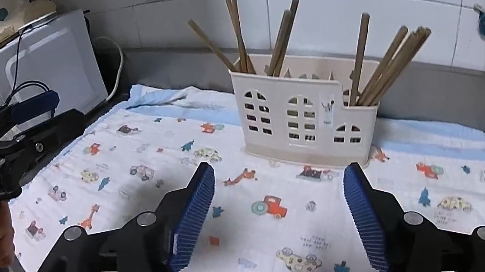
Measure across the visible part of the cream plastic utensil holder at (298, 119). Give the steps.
Actual size ≈ 18.7 cm
Edges: (238, 108), (376, 113)
Size in the image = √((376 - 238)² + (113 - 108)²) = 138 px
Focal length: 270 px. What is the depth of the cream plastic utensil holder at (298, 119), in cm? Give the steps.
Distance = focal length × actual size / size in the image = 270 × 18.7 / 138 = 36.6 cm
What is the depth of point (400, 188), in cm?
32.4
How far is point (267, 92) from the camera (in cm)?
33.5
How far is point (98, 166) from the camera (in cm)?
38.9
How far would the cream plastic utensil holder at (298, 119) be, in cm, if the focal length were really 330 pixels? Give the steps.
Distance = focal length × actual size / size in the image = 330 × 18.7 / 138 = 44.7 cm
